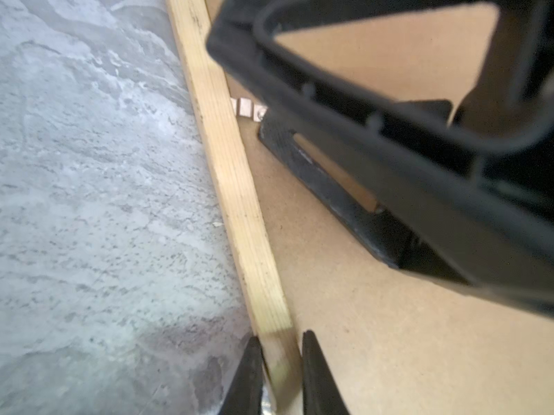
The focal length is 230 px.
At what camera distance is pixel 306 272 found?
107mm

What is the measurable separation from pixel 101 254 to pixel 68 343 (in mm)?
32

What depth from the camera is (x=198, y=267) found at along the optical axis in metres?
0.105

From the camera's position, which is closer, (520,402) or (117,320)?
(117,320)

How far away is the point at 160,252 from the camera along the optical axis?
10.2 cm

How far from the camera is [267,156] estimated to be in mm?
109

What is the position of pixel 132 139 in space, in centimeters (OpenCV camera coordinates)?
(-6.4, -2.8, 10.5)

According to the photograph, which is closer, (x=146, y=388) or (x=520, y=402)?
(x=146, y=388)

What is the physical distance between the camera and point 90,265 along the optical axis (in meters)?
0.095

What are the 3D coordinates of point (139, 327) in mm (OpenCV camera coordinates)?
(-57, 46, 96)

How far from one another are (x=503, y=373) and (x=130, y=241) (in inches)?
8.06

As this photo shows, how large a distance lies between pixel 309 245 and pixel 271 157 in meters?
0.042

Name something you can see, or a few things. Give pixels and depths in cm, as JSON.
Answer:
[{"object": "small metal clip", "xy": [247, 107], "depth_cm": 10.8}]

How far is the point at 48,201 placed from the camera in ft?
0.308

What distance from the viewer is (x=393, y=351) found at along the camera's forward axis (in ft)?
0.367

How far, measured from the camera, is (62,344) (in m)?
0.089

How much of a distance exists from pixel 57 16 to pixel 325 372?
167 millimetres
